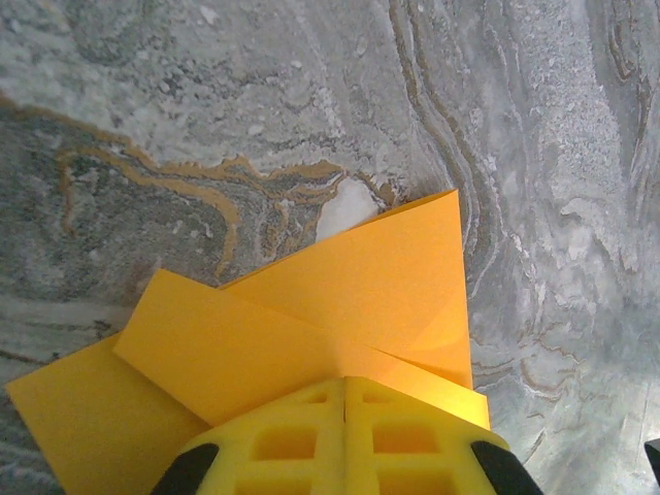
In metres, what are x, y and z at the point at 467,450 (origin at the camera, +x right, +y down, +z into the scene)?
(0.020, 0.030, 0.060)

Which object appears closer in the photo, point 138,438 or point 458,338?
point 138,438

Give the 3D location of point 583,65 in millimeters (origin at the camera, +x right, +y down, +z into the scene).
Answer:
(95, -70, 153)

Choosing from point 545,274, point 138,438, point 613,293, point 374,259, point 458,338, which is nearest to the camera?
point 138,438

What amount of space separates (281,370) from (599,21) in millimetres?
178

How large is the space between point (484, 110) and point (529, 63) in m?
0.03

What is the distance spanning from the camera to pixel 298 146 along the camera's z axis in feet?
0.26

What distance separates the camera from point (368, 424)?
0.227 feet

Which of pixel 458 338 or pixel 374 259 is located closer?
pixel 374 259

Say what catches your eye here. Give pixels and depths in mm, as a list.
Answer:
- paper (350, 294): 90 mm

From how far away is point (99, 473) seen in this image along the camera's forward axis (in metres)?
0.06

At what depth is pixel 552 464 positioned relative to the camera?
192 mm

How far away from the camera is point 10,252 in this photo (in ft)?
0.17

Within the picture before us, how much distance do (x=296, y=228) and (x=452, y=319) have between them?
5.6cm

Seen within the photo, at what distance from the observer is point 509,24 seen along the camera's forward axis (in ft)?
0.39

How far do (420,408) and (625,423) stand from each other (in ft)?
0.91

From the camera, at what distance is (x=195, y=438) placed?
66 millimetres

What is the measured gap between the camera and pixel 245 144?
0.236 ft
